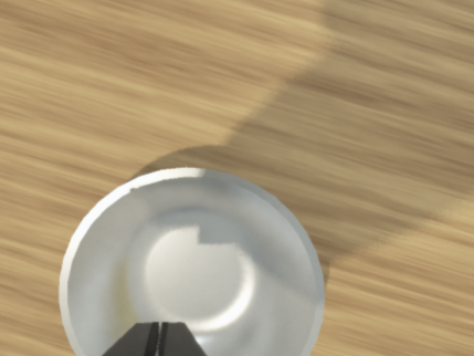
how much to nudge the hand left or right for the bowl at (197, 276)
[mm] 11 mm to the right
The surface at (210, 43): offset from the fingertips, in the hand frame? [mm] 16 mm to the right, 91 mm up, 54 mm forward
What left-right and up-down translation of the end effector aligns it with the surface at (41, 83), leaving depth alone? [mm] 53 mm to the left, 76 mm up
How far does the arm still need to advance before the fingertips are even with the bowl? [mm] 57 mm
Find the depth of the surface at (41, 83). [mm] 179 mm
